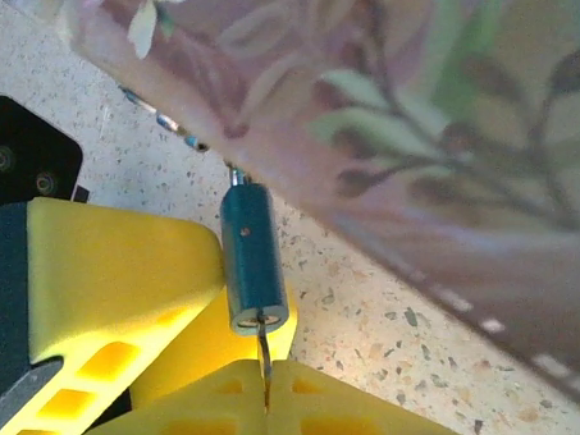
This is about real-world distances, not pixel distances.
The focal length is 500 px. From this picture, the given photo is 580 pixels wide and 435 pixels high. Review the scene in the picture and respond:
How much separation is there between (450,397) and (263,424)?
74mm

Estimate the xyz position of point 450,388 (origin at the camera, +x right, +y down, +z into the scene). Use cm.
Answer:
(3.9, 4.2, 12.8)

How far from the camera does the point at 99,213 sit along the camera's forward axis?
0.097 meters

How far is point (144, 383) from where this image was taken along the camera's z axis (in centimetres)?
13.9

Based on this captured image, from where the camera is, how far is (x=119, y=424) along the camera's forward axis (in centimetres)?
6.9

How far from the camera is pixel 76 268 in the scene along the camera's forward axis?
8.9 cm

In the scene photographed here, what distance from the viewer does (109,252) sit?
93 mm

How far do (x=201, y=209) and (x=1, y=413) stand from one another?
0.398 feet

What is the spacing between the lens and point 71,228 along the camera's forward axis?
0.303 ft

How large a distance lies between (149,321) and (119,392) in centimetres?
2.0

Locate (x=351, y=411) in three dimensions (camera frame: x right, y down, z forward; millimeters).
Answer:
(9, 28, 74)

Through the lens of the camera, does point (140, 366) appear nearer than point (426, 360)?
Yes

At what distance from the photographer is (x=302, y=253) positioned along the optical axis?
162 mm

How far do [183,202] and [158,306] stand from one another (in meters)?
0.116

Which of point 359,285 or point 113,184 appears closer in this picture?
point 359,285

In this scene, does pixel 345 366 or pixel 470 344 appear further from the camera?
pixel 345 366

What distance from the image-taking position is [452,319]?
128mm
